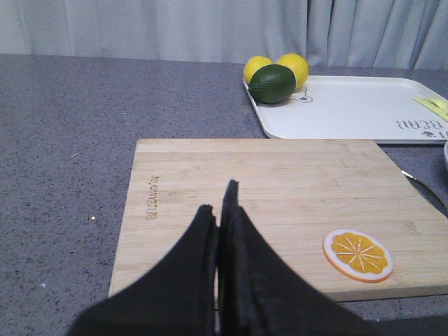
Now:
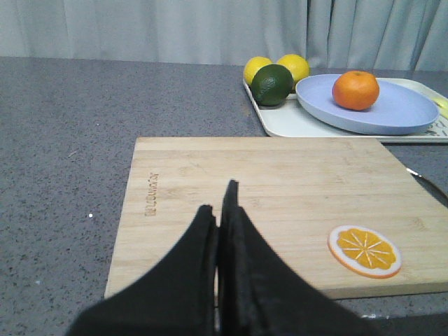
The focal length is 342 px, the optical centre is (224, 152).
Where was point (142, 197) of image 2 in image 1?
[143, 200]
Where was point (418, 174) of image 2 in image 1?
[413, 177]
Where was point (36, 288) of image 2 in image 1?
[42, 291]
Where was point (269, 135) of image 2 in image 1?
[267, 136]
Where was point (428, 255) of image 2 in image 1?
[419, 260]
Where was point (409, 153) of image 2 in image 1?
[405, 155]
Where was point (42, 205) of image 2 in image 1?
[46, 208]
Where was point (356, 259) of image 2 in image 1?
[349, 263]
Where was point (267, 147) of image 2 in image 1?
[265, 149]
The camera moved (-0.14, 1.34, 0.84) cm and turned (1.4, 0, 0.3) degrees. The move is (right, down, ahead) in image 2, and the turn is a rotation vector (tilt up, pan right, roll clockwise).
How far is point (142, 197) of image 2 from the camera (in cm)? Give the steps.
Same point in image 1: (143, 200)
Lens distortion: small
With the camera's turn undone = (143, 200) rotated by (-1.4, 0, -0.3) degrees = (143, 209)
Shift in y = 209 - 197 = 12 px
Pixels from centre = 209 - 152 = 57 px
Depth = (focal length · move down - pixels from centre · move ahead) / shift = (342 · 1.34 - 57 · 0.84) / 12 = (458.28 - 47.88) / 12 = 410.4 / 12 = 34.2 cm
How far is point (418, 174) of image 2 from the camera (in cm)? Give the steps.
Same point in image 1: (413, 177)
Lens distortion: small
With the camera's turn undone = (413, 177) rotated by (-1.4, 0, -0.3) degrees = (414, 184)
Shift in y = 184 - 174 = 10 px
Pixels from centre = 184 - 152 = 32 px
Depth = (focal length · move down - pixels from centre · move ahead) / shift = (342 · 1.34 - 32 · 0.84) / 10 = (458.28 - 26.88) / 10 = 431.4 / 10 = 43.1 cm
